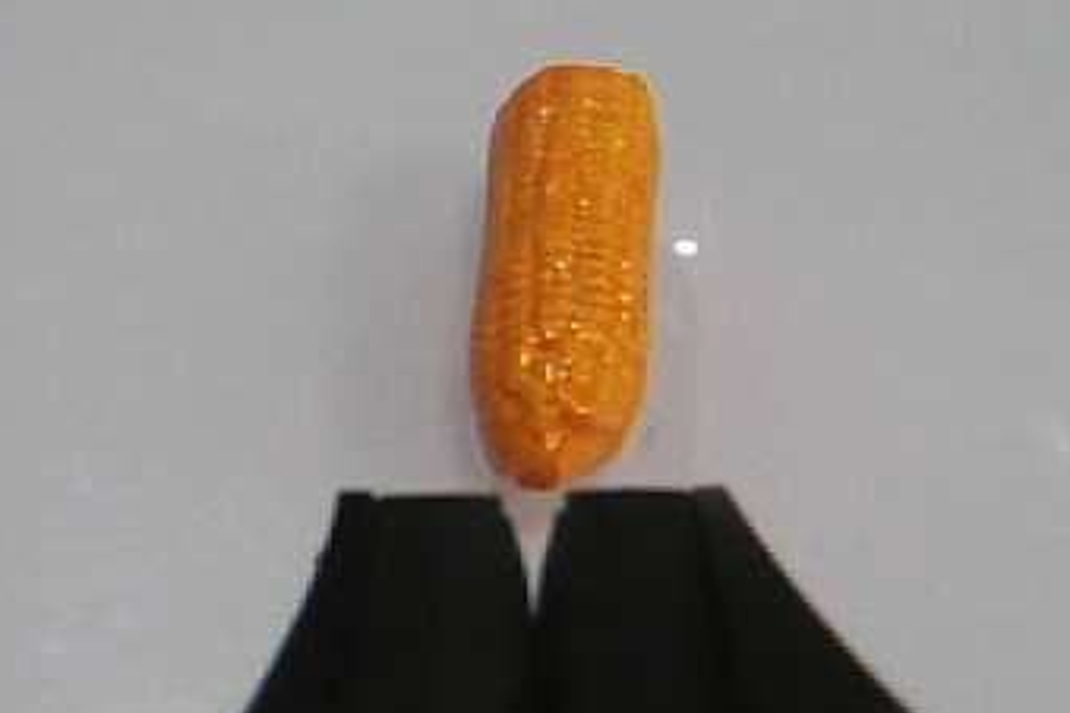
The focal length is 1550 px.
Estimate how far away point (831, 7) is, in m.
0.53
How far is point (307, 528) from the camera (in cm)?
32.6
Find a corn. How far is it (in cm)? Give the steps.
Position in the image: (569, 266)
Edges: (481, 272), (651, 282)
Span in the image = √((651 − 481)² + (282 − 272)²) = 170 px
Actual span ≈ 3.8 cm
Distance from the camera = focal length × actual span ÷ span in the image = 1550 × 3.8 ÷ 170 = 34.6 cm
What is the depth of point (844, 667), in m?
0.09
